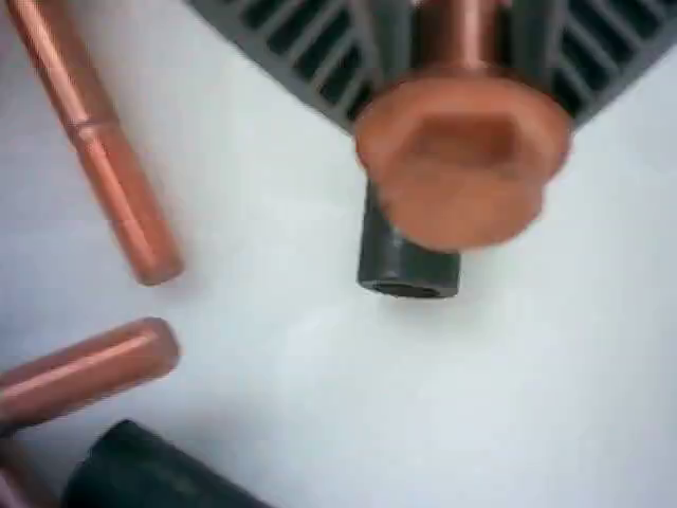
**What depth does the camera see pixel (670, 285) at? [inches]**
8

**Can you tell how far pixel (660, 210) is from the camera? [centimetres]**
20

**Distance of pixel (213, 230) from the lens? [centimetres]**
20

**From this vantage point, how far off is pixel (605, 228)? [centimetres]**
20

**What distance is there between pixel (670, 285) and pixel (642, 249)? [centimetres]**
2

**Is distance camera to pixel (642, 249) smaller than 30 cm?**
yes

